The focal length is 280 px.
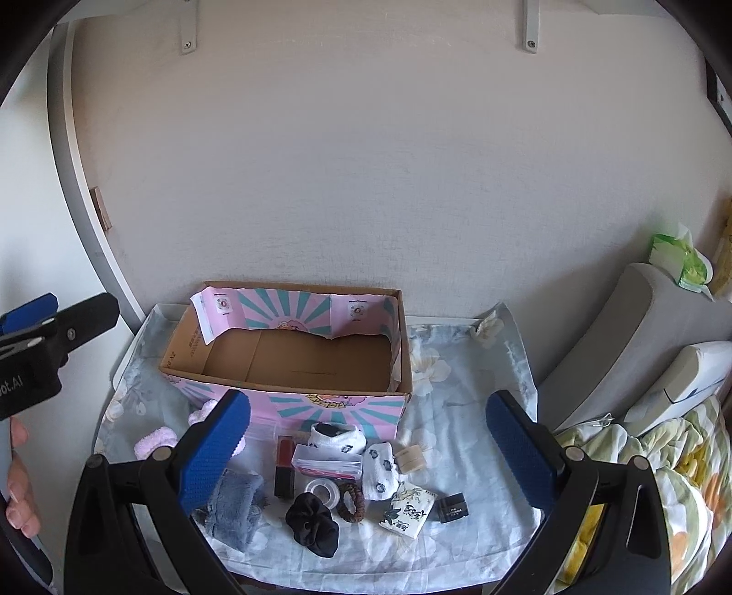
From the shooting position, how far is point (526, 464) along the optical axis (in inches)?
2.62

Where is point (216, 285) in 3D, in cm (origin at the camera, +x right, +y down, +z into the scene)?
(-23.2, -3.5, 40.6)

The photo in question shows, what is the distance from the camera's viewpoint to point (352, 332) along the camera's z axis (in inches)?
18.22

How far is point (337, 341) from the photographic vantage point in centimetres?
46.7

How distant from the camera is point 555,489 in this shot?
0.163 ft

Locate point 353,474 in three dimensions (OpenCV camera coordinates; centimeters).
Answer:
(-0.9, 18.9, 27.5)

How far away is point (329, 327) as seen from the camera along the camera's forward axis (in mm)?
455

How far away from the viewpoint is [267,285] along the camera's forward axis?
0.412m

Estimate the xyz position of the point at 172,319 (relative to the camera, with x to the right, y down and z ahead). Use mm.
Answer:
(-372, 25, 461)

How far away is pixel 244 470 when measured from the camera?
28.1cm

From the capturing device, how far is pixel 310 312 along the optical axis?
43.6cm

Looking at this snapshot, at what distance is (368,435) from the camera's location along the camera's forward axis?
33.6cm
